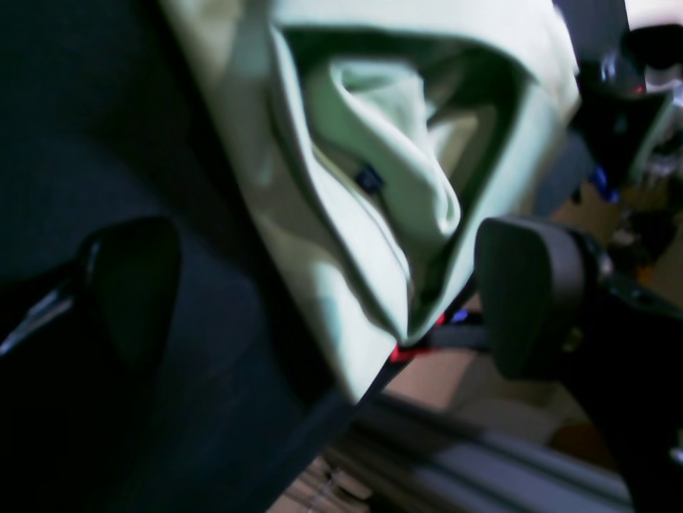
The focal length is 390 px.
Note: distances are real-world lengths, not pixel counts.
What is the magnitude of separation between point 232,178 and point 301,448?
5.28 inches

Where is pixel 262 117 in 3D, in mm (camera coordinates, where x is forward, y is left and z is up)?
(144, 29, 52)

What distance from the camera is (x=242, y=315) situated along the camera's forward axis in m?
0.17

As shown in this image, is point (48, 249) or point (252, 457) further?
point (252, 457)

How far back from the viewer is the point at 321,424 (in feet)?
0.65

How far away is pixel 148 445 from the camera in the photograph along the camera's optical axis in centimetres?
14.6

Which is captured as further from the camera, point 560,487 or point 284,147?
point 560,487

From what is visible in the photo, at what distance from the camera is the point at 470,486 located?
0.24 meters

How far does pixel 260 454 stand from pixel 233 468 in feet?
0.04

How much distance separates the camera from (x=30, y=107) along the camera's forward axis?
0.388 feet

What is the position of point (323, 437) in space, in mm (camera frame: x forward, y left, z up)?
(199, 9, -94)

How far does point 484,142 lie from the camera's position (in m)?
0.21

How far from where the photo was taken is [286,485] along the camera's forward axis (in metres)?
0.19

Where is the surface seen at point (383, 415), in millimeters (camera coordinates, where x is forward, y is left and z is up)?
(319, -34, -131)

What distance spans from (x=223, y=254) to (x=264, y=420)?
0.261ft

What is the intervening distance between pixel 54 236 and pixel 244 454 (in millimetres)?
118

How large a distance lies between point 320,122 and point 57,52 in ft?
0.29

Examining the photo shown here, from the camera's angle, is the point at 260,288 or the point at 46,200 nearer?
the point at 46,200

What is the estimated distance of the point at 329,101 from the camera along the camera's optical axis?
0.480ft

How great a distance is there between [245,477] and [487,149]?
204mm

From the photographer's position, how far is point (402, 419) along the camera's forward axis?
1.013 feet
